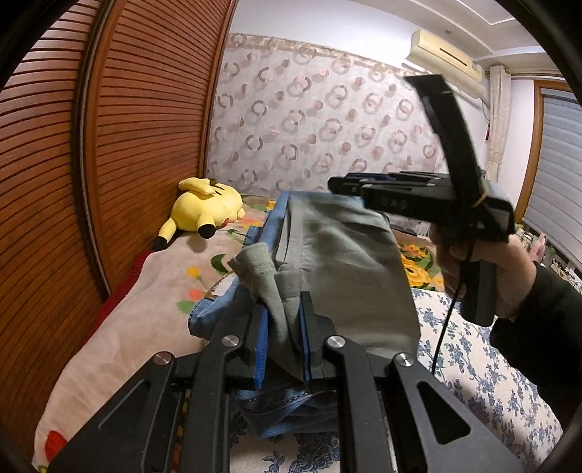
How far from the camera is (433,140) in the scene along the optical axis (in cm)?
154.6

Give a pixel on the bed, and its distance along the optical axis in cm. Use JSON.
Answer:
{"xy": [120, 324], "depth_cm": 42.3}

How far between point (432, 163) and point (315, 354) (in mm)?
2209

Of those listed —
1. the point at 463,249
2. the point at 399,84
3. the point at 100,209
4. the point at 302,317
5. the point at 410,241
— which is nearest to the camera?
the point at 302,317

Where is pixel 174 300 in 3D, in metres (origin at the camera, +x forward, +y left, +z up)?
(0.513, 0.280, -0.139)

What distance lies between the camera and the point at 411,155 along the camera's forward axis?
1657 millimetres

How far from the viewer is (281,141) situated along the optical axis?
1749 millimetres

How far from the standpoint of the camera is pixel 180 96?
62.2cm

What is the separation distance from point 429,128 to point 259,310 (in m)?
2.200

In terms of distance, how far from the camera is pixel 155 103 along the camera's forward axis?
505 mm

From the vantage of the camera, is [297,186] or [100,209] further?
[297,186]

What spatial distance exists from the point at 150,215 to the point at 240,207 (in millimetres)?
431

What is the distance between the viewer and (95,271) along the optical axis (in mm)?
453

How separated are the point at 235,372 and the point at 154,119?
0.745 m

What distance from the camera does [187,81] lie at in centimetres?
61.5

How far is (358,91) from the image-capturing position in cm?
147.8

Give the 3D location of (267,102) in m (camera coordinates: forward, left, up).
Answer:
(1.590, 0.145, 1.182)

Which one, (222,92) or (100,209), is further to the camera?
(222,92)
